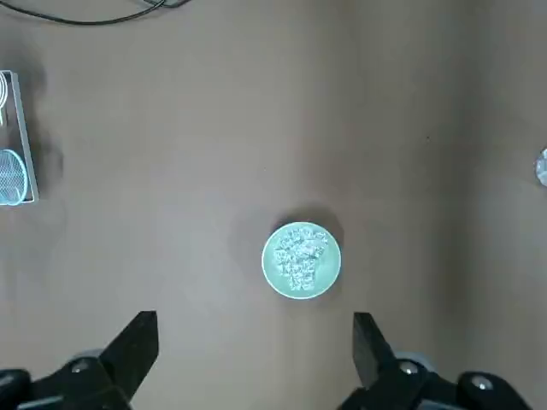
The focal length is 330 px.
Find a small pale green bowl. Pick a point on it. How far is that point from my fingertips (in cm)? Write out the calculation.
Where the fingertips would meet: at (257, 317), depth ≈ 15.6 cm
Small pale green bowl: at (327, 272), depth ≈ 59.6 cm
Forward = object depth - fingertip depth = 59.6 - 15.6 = 44.0 cm
Right of the fingertips ≈ 10.3 cm
Down from the fingertips ≈ 6.3 cm
Straight-line distance = √(forward² + right² + down²) = √(44.0² + 10.3² + 6.3²) = 45.6 cm
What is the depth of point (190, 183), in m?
0.611
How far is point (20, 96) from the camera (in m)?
0.593
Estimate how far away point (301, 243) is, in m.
0.603
